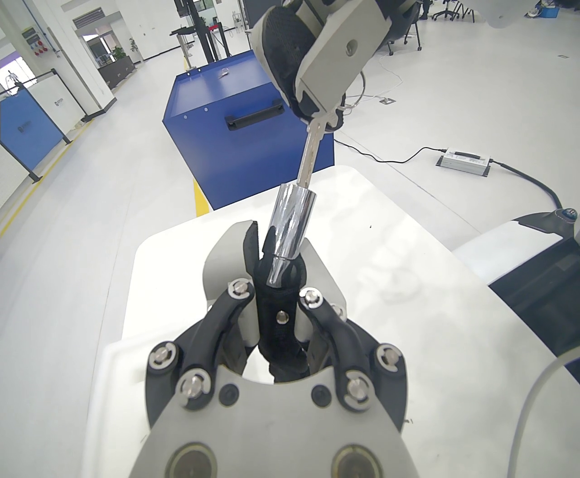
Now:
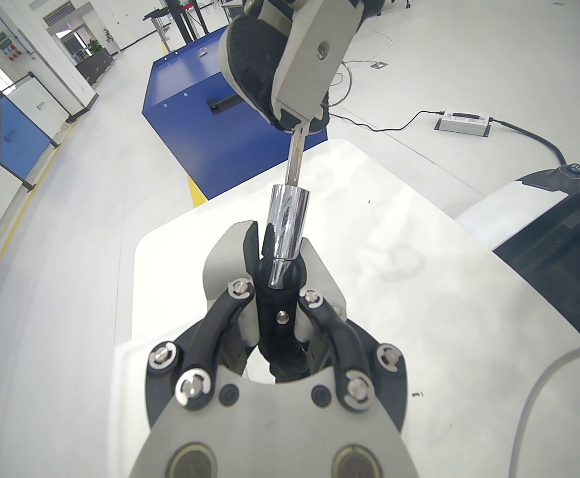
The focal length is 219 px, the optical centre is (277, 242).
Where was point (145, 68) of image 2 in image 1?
[167, 80]
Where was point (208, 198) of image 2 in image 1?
[214, 208]
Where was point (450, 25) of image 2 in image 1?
[458, 69]
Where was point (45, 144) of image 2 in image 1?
[57, 139]
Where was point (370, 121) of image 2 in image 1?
[375, 152]
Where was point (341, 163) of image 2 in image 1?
[346, 188]
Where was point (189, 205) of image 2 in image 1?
[193, 213]
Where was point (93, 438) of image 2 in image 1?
[63, 442]
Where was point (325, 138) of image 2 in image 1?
[332, 163]
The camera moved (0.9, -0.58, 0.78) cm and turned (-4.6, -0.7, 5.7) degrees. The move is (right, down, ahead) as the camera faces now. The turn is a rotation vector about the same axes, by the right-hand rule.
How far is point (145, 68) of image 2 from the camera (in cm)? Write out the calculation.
Match in image 1: (167, 80)
Lens distortion: too large to triangulate
Depth by eye ≈ 452.2 cm
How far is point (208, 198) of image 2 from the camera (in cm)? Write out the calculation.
Match in image 1: (214, 208)
Lens distortion: small
Without the rotation = (214, 208) rotated by (4.6, 0.7, -5.7) degrees = (212, 196)
Disparity in x = 212 − 208 = 4 px, too small to triangulate
Depth by eye ≈ 63.4 cm
